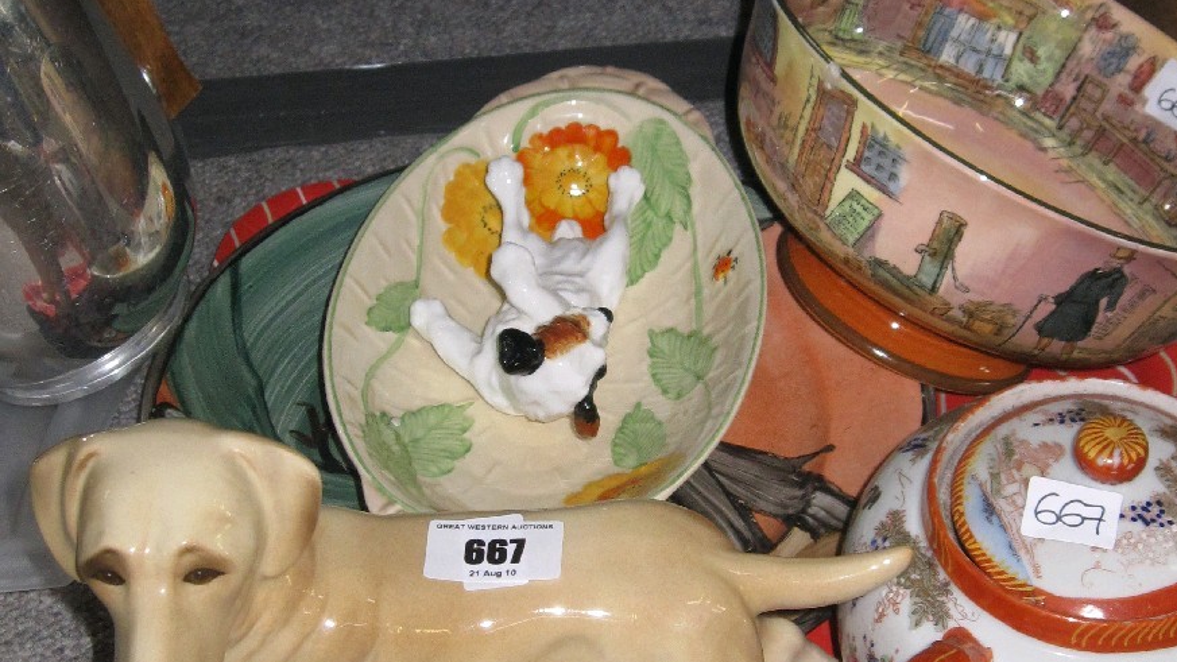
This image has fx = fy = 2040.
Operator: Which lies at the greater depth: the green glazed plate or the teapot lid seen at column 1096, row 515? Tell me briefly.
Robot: The green glazed plate is farther.
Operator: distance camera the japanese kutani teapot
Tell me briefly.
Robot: Approximately 585 millimeters.
